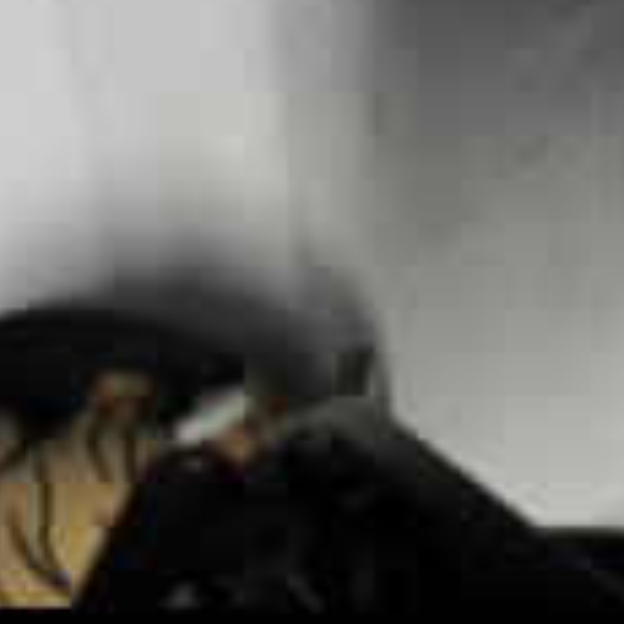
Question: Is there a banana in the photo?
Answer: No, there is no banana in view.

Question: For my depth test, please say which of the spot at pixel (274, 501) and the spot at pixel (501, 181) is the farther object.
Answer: spot at pixel (501, 181)

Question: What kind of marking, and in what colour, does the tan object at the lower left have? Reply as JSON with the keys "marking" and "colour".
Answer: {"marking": "stripes", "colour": "black"}

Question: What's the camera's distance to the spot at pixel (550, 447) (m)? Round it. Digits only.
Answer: 0.26

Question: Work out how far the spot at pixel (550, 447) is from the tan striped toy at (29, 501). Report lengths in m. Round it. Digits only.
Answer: 0.19

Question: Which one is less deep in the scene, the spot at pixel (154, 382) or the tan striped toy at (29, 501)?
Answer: tan striped toy at (29, 501)

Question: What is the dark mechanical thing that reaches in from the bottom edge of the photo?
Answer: It is the robot's or hand-held gripper.

